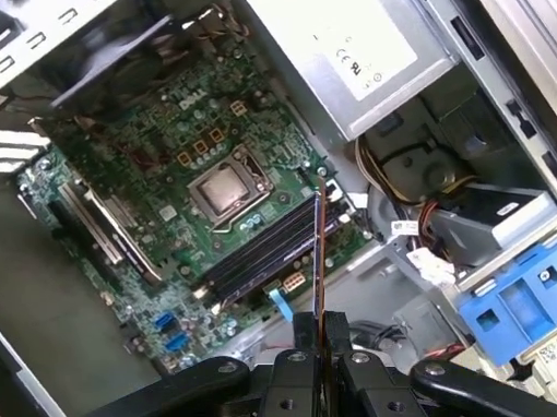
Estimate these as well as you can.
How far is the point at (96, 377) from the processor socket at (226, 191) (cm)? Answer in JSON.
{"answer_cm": 18.3}
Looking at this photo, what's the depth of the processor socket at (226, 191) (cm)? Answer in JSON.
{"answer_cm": 39.4}
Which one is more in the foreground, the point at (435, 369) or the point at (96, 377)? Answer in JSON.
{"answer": "point at (435, 369)"}
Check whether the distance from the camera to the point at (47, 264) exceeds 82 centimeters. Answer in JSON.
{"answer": false}
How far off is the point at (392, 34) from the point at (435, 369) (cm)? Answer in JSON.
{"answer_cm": 19.7}
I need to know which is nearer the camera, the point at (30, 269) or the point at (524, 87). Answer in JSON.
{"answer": "point at (524, 87)"}
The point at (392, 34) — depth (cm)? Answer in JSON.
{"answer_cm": 24.4}
